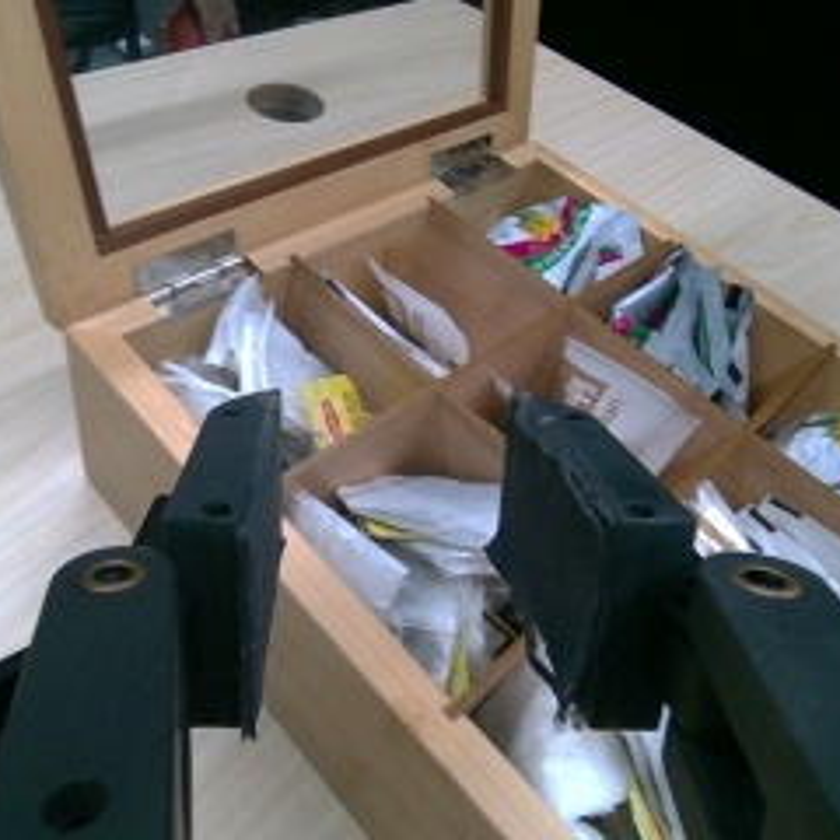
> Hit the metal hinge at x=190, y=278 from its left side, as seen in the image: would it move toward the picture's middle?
Yes.
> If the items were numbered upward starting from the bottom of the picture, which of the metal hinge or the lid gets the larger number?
The lid.
